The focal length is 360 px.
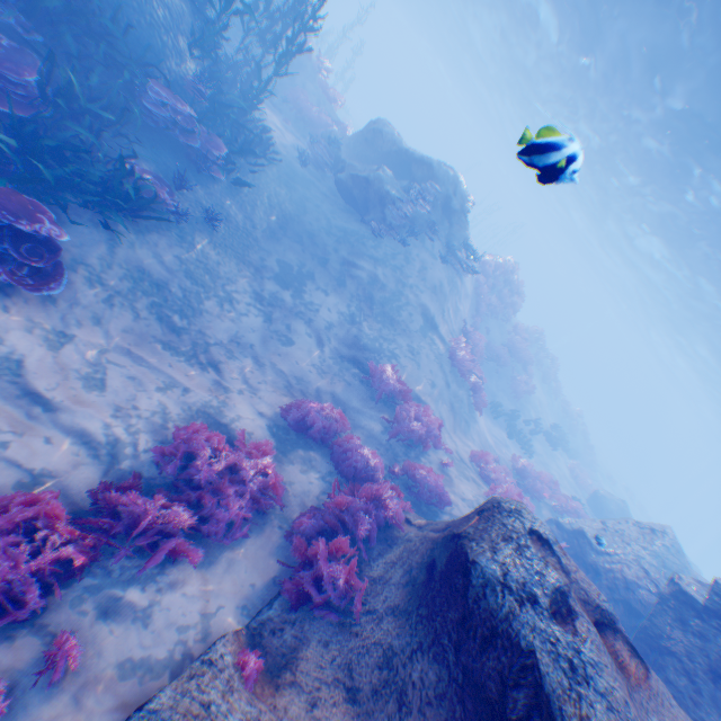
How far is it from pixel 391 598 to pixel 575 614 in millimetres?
2425

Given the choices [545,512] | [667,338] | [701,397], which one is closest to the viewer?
[545,512]

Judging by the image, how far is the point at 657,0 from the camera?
12.2 metres

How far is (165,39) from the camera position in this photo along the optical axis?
8812mm

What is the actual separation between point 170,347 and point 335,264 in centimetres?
636

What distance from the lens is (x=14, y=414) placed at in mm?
5051

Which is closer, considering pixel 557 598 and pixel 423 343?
pixel 557 598

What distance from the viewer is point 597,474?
3428 cm

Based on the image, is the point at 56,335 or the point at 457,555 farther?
the point at 56,335

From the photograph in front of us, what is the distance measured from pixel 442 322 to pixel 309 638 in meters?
12.1

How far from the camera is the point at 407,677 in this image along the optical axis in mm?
4312

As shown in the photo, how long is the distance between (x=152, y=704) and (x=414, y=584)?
11.2 feet

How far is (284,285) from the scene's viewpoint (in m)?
10.5

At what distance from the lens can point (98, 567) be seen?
440 centimetres

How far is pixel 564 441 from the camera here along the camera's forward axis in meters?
26.5

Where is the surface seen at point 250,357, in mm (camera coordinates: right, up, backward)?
(-2699, 69, -8859)

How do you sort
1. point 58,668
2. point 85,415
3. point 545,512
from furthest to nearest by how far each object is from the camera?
point 545,512 > point 85,415 > point 58,668

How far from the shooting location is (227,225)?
9859 millimetres

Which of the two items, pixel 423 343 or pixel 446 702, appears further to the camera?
pixel 423 343

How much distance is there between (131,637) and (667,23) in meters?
21.5

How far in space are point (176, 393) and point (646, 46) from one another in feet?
68.3

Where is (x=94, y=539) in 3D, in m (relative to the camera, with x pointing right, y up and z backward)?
(-3.31, -2.22, -4.48)

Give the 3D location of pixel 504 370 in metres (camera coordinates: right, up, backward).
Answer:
(8.87, -0.59, -22.27)
